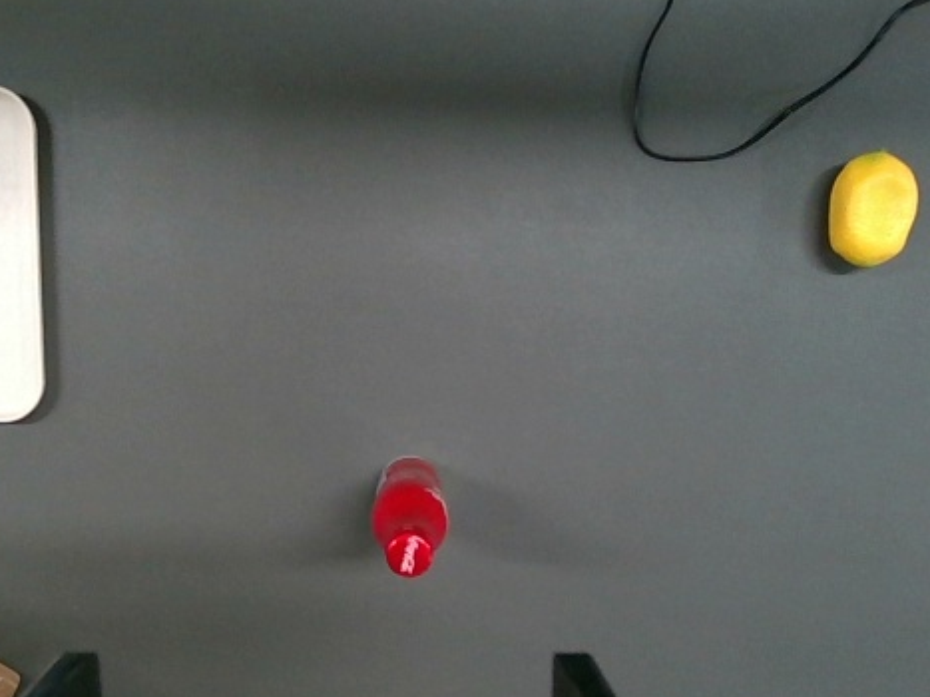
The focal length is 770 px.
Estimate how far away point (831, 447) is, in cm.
61.3
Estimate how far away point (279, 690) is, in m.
0.66
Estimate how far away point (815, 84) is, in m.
0.58
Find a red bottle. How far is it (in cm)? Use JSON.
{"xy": [411, 520], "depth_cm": 47.9}
